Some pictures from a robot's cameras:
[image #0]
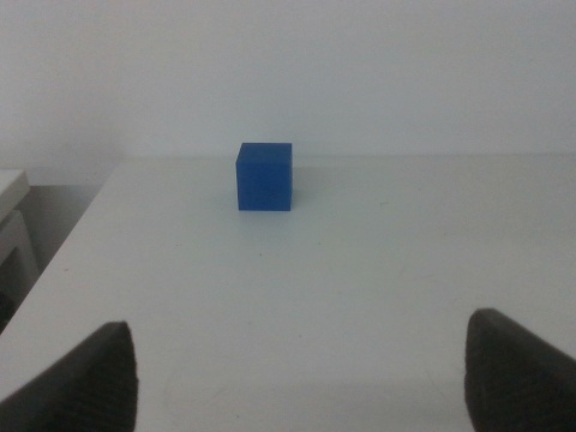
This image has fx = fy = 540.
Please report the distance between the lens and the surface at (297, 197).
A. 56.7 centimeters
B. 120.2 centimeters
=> A
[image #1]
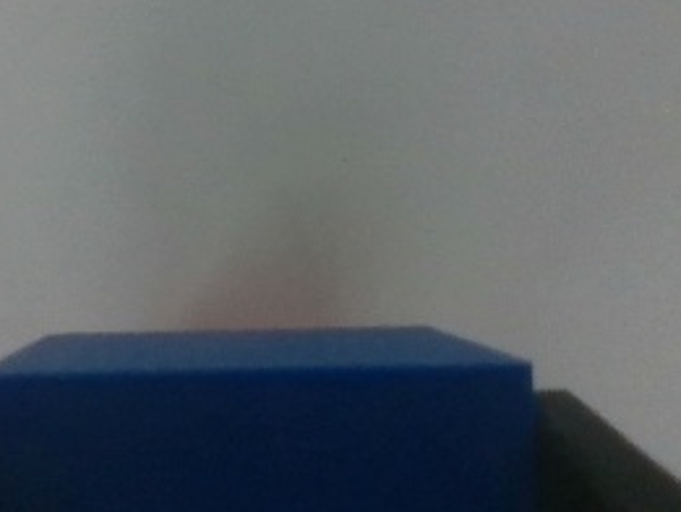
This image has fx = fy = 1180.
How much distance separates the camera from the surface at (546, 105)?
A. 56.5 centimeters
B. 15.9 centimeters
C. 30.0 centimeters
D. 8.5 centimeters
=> C
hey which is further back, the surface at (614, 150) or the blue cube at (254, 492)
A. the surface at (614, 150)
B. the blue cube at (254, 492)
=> A
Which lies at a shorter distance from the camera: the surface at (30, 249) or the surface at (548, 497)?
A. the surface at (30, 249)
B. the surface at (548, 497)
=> B
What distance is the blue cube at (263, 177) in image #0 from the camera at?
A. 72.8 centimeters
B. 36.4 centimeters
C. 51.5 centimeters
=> C
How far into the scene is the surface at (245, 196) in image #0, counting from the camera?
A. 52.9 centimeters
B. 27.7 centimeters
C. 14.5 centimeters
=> A
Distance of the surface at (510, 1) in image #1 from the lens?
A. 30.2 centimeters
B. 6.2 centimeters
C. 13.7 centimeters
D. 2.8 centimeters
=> A
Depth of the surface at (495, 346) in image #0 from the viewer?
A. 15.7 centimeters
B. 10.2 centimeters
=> B
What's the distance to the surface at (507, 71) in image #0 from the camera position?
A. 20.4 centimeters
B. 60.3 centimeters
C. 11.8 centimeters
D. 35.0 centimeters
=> B
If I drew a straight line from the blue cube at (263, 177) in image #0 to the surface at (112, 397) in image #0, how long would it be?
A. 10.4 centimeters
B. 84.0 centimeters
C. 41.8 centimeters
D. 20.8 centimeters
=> C
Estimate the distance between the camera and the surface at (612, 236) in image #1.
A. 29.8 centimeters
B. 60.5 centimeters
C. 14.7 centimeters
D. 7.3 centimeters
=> A
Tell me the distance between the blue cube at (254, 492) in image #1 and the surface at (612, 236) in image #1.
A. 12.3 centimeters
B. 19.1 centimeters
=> B
